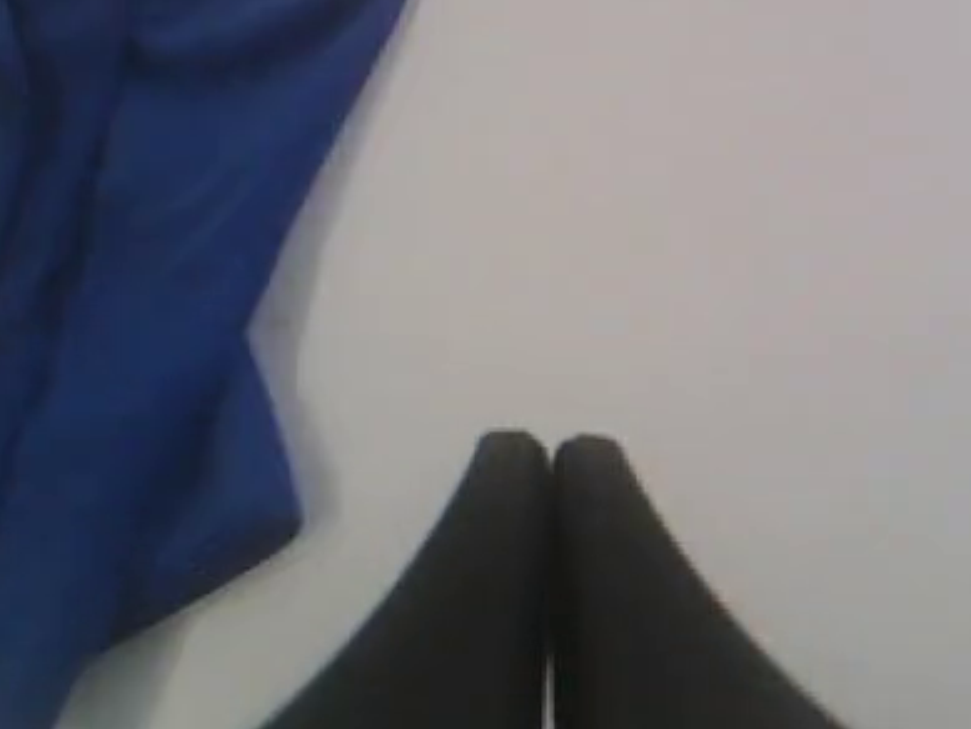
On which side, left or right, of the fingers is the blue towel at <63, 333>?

I'm going with left.

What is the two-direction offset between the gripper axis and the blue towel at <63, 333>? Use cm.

Shift 14.9cm to the left and 10.3cm down.

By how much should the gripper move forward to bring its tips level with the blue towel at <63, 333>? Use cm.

25.2cm from the fingertips.

